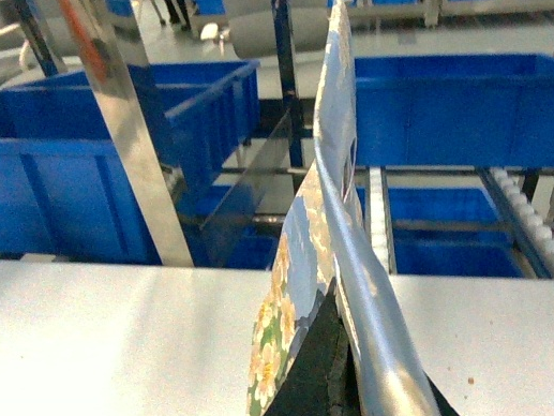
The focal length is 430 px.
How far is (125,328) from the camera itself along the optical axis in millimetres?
426

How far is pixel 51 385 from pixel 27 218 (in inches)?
10.53

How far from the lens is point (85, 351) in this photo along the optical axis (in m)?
0.414

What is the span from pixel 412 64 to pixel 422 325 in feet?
2.593

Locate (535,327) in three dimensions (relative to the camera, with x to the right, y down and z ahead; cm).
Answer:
(22.6, 10.5, 36.0)

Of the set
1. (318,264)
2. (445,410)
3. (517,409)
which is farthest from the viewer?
(517,409)

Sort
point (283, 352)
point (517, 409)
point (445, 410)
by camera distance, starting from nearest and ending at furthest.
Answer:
1. point (445, 410)
2. point (283, 352)
3. point (517, 409)

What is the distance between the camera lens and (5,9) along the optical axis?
3.556 feet

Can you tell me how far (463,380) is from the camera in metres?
0.333

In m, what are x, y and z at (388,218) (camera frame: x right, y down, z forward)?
(0.173, 0.016, 0.655)

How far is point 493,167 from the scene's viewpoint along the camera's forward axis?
0.787 meters

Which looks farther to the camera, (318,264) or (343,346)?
(318,264)

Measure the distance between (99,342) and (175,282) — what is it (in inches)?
3.52

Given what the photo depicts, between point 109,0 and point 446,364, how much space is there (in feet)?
1.260

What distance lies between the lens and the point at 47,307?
0.463 metres

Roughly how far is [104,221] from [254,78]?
0.631 metres

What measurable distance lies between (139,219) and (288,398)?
510mm

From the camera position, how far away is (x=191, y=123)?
2.296ft

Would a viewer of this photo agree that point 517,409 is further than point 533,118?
No

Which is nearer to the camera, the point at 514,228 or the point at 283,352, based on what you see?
the point at 283,352

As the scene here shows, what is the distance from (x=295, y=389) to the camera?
68 mm

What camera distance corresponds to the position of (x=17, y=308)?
18.43 inches

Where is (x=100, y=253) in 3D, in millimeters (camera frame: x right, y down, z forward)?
(-231, 60, 581)
